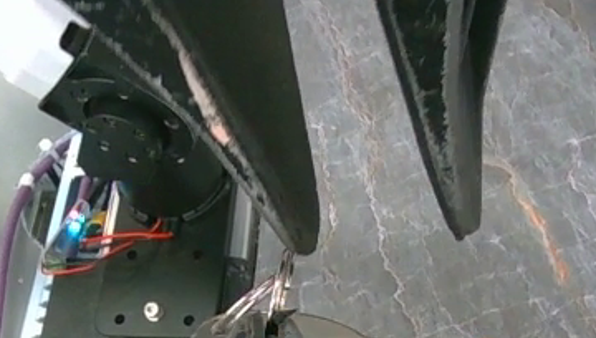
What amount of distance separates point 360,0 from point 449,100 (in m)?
0.39

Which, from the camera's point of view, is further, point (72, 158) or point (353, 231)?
point (72, 158)

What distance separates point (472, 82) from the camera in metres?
0.14

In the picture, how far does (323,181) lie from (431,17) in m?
0.31

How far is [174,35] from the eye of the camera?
0.13 m

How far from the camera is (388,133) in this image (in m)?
0.44

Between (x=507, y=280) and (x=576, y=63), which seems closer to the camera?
(x=507, y=280)

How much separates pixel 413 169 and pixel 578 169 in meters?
0.09

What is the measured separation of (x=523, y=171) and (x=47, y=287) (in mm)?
284

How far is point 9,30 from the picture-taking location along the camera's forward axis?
29.7cm

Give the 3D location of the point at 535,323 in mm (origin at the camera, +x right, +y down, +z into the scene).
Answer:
(121, 79, 362)

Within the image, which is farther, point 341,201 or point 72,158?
point 72,158

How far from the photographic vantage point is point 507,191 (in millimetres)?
406

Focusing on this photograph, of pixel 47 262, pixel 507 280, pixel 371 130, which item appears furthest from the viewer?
pixel 371 130

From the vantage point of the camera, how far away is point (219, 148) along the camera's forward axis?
5.78 inches

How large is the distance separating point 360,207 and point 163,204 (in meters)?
0.11

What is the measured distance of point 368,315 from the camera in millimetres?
377

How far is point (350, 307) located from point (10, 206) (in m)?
0.23

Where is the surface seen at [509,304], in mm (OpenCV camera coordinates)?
(110, 71, 370)

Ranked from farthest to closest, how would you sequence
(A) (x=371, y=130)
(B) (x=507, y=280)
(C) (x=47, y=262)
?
(A) (x=371, y=130), (C) (x=47, y=262), (B) (x=507, y=280)

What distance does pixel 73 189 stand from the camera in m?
0.45

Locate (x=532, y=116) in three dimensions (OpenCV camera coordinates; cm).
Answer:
(13.8, -2.9, 43.1)

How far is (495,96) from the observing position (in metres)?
0.44
